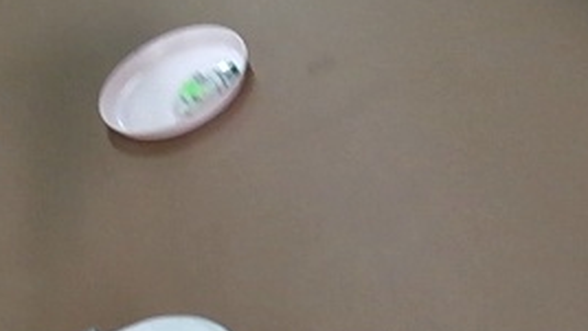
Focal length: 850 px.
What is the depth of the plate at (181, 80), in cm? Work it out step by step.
Physical size ≈ 18.2 cm
Edges: (103, 119), (246, 48)
Size in pixels = √((246 − 103)² + (119 − 48)²) = 160 px
Distance from the camera = focal length × physical size / size in pixels = 850 × 18.2 / 160 = 96.7 cm
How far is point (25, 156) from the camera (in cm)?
101.2
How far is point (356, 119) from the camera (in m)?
0.846
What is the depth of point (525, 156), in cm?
73.5
